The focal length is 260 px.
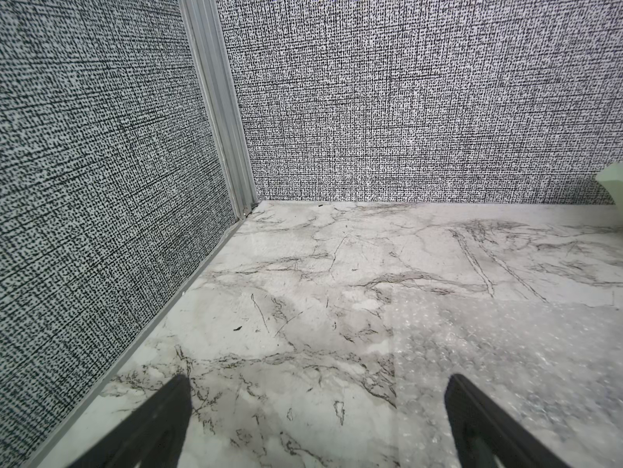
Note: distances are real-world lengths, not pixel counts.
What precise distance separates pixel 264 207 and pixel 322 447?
0.36m

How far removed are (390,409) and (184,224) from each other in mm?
365

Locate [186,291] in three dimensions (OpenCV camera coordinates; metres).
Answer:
(-0.149, 0.065, 0.313)

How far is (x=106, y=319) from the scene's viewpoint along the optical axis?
0.977 ft

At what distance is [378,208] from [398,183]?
8.0 centimetres

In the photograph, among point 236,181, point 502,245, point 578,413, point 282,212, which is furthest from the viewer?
point 236,181

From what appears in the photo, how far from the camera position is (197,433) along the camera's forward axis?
0.19 m

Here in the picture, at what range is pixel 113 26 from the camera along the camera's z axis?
1.007 ft

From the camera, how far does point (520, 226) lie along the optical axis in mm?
348

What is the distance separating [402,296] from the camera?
0.27 m

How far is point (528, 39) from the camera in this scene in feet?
1.15

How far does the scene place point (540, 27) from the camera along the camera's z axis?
0.34 metres

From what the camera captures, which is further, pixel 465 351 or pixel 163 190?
pixel 163 190

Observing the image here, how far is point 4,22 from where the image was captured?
224 mm

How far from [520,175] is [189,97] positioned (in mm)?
544

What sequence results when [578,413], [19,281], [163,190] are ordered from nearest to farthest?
[578,413], [19,281], [163,190]

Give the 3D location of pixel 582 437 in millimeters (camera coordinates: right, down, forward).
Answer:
(172, 121, 162)

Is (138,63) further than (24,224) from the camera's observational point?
Yes

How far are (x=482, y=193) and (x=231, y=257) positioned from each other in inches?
16.60

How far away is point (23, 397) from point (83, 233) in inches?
5.73

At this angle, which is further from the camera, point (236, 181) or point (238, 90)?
point (236, 181)

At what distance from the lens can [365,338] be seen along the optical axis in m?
0.24

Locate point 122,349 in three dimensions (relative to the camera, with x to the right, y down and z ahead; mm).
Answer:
(-227, 130, 312)
